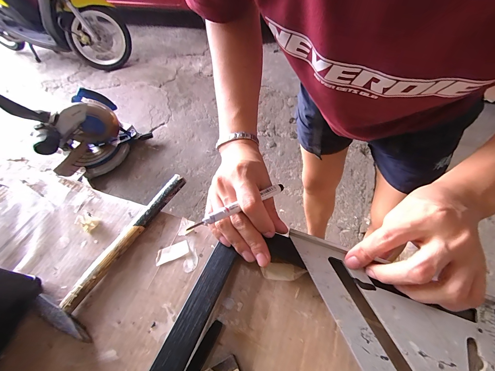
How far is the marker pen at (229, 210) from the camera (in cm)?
25.1
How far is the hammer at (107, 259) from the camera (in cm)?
29.7
